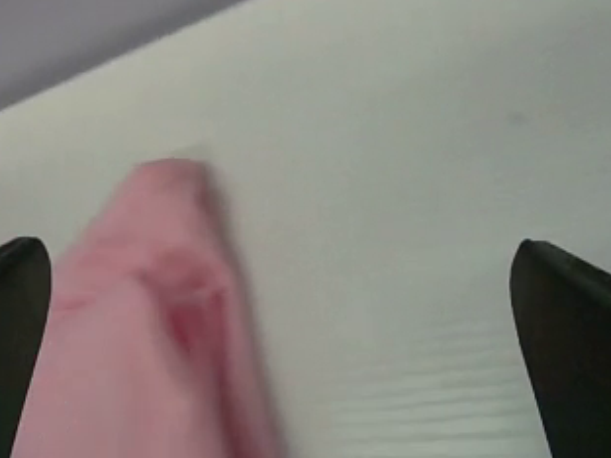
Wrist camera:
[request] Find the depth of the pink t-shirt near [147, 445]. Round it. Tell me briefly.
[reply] Around 33 centimeters.
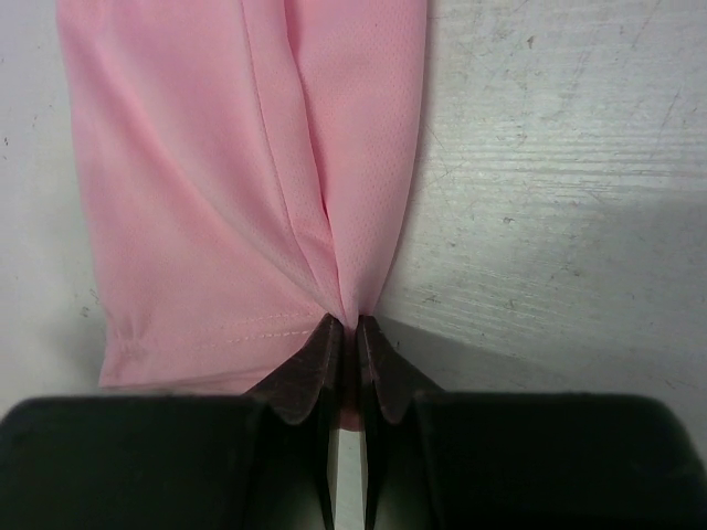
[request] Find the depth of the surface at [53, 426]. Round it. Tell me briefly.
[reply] Around 3 centimeters.
